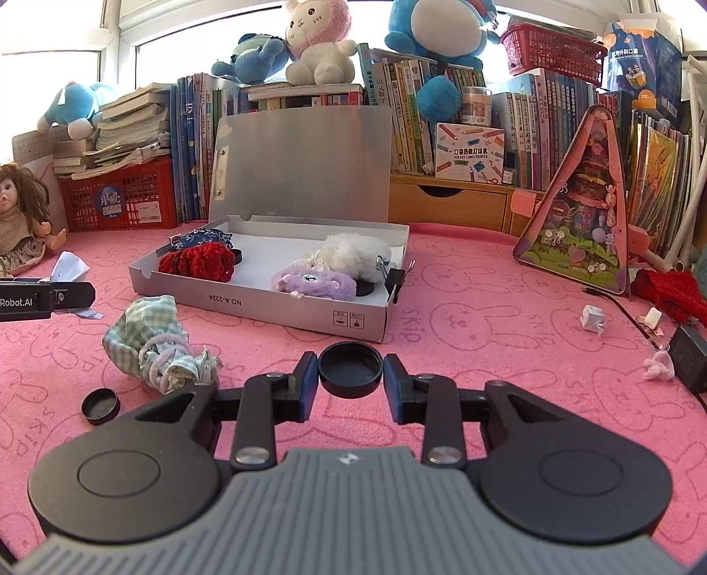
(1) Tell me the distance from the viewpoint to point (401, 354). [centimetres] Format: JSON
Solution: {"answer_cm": 26.3}
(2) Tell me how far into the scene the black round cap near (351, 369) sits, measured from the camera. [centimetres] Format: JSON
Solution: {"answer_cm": 14.0}
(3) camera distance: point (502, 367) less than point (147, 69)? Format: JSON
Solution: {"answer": true}
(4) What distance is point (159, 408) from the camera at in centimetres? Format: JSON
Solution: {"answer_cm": 7.2}
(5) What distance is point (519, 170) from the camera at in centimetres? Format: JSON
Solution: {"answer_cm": 49.4}
